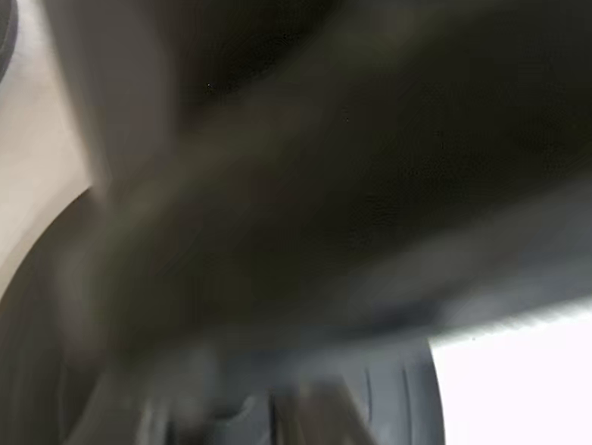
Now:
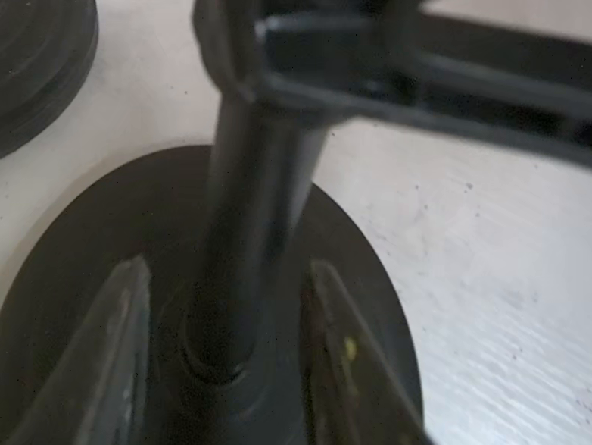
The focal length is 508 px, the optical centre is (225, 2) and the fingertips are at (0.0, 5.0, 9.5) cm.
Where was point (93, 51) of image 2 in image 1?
[10, 46]
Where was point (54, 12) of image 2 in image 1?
out of view
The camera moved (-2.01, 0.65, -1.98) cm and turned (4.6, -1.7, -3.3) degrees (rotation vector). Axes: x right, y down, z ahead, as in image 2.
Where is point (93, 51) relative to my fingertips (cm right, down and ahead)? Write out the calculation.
Match in image 1: (10, 46)
Lens distortion: small
Corrected for the turn = (10, 46) rotated by (-4.6, 1.7, 3.3) degrees = (22, 75)
Disparity in x = 22 - 93 = -71 px
Pixels from centre = 22 - 225 = -203 px
Depth = (focal length · move right - pixels from centre · move ahead) / disparity = (508 · (-2.01) - (-203) · (-1.98)) / (-71) = (-1021.08 - 401.94) / (-71) = -1423.02 / (-71) = 20.0 cm
Right of the camera = (x - centre x) · depth / focal length = (93 - 225) · 20.0 / 508 = -5.2 cm
Down from the camera = (y - centre y) · depth / focal length = (51 - 2) · 20.0 / 508 = 1.9 cm
Offset = (right, down, depth) - fingertips = (-5.2, 1.9, 20.0) - (0.0, 5.0, 9.5) = (-5.2, -3.1, 10.5) cm
Between the fingers? no
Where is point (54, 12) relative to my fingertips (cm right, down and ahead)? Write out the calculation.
Match in image 1: out of view, so can't triangulate
Depth by eye ≈ 19.0 cm
Right of the camera = (x - centre x) · depth / focal length = (54 - 225) · 19.0 / 508 = -6.4 cm
Down from the camera = (y - centre y) · depth / focal length = (12 - 2) · 19.0 / 508 = 0.4 cm
Offset = (right, down, depth) - fingertips = (-6.4, 0.4, 19.0) - (0.0, 5.0, 9.5) = (-6.4, -4.6, 9.5) cm
Between the fingers? no
